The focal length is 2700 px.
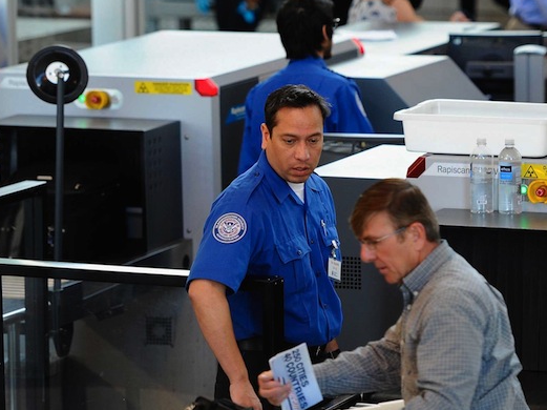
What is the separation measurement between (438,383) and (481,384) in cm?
23

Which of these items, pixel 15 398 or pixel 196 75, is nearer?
pixel 15 398

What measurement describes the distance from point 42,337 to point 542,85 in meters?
5.46

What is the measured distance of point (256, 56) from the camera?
12338 mm

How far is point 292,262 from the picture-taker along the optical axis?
7628 mm

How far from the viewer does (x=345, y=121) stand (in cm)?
1061

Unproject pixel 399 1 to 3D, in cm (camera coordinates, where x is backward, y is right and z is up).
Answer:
(-1634, 76, 123)

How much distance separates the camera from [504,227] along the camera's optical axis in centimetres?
750

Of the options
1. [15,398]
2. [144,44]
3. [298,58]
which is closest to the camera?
[15,398]

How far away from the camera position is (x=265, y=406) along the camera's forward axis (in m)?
7.61

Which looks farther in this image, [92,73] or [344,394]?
[92,73]

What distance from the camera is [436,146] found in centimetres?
811

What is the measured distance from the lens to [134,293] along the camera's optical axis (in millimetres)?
8689

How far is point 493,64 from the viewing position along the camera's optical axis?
14.2m

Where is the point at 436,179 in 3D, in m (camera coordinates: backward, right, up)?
(-8.00, 0.48, 0.08)

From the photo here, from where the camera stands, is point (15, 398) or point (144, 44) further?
point (144, 44)

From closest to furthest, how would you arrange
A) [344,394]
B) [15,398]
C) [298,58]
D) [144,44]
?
[344,394] < [15,398] < [298,58] < [144,44]

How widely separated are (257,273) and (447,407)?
6.66 ft

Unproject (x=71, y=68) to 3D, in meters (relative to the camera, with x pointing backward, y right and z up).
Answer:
(-9.83, -0.73, 0.49)

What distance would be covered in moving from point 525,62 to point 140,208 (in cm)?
344

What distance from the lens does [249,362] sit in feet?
25.1

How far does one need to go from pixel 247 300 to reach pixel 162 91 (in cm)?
354

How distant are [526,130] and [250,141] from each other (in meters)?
2.59
